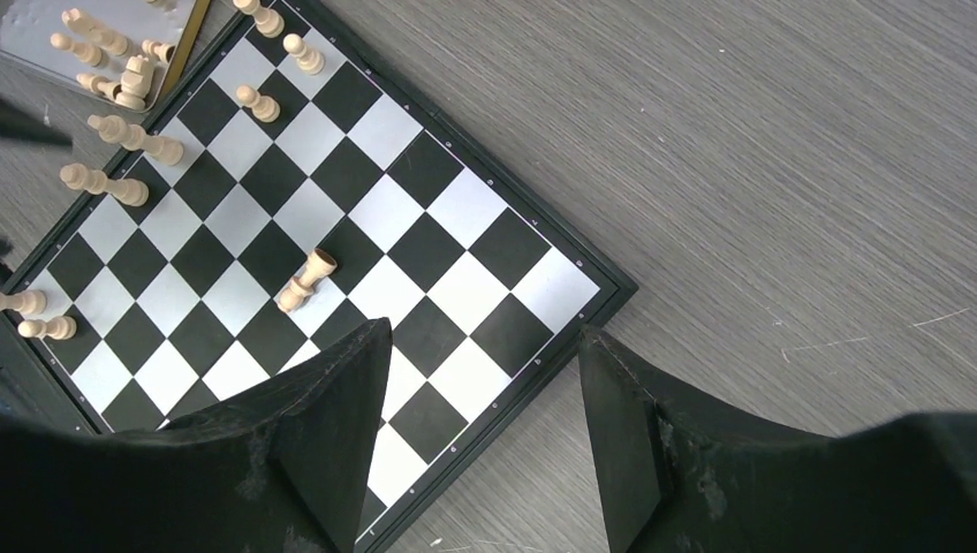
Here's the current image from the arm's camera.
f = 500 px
Holding the pale pawn at (310,58) still, which way must the gripper be shifted, right or left as the camera sees it, to end up at the pale pawn at (310,58)?

left

Suppose another picture is butted against this photo's right edge. Is the toppled pawn at (266,108) nearer that shared border than the opposite edge?

no

